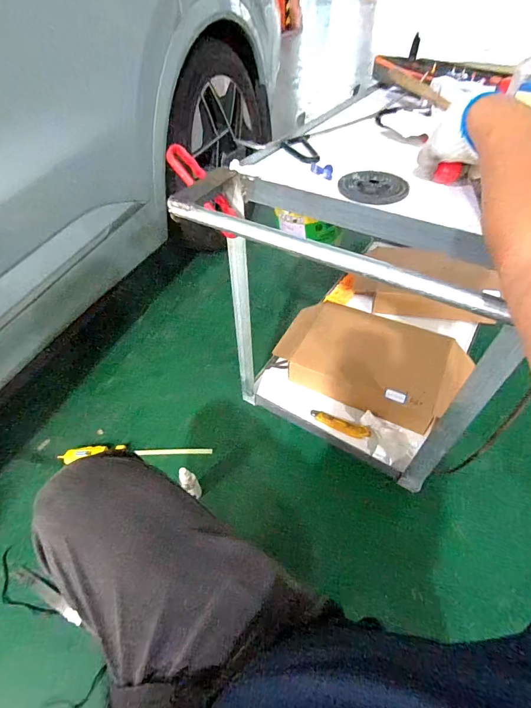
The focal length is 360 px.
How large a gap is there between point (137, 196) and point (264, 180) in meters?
0.69

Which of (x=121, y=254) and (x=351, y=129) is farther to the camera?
(x=121, y=254)

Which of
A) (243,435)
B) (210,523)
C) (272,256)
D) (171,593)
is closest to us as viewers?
(171,593)

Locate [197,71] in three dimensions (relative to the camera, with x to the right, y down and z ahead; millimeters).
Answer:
(-228, -945, 1205)

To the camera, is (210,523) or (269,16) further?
(269,16)

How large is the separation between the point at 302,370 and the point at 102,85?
0.83 metres

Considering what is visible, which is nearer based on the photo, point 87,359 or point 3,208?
point 3,208

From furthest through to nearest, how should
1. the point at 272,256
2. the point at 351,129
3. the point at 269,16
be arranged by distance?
the point at 269,16, the point at 272,256, the point at 351,129

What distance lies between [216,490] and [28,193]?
0.84m

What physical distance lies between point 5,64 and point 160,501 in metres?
0.86

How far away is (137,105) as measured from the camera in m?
0.95

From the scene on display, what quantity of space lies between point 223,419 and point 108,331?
1.690 ft

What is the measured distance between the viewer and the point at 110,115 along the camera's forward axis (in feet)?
2.91

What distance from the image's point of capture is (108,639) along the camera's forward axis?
1.361 ft

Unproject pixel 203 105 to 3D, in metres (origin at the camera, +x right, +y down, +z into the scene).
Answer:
(-0.221, -0.883, 1.278)

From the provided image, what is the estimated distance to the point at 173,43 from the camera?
1.02 m

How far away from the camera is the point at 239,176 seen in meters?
0.53

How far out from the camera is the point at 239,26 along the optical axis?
4.431 ft

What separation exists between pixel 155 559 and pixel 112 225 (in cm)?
89.1

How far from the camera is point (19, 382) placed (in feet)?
3.06

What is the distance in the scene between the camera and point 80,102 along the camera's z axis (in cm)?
81.8

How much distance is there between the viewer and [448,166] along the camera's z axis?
0.49 m

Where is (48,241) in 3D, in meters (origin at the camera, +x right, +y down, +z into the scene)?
(-0.505, -0.263, 0.837)
